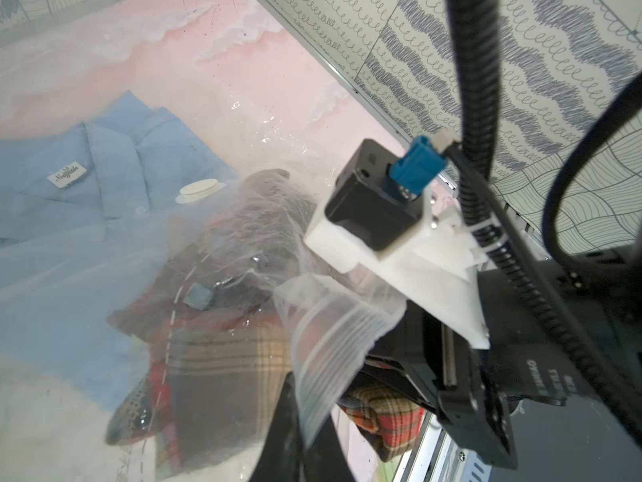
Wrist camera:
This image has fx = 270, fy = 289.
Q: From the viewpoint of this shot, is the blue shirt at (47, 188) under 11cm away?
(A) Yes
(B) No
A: (B)
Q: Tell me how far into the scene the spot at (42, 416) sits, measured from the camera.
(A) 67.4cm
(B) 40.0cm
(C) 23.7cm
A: (C)
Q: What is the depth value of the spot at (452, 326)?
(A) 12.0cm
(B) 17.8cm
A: (A)
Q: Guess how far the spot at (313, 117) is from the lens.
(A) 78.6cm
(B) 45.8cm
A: (B)
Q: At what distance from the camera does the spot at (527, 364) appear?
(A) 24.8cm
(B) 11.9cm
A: (B)
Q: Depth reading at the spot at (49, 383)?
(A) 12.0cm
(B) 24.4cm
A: (B)
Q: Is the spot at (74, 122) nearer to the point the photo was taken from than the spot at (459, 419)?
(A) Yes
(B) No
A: (B)
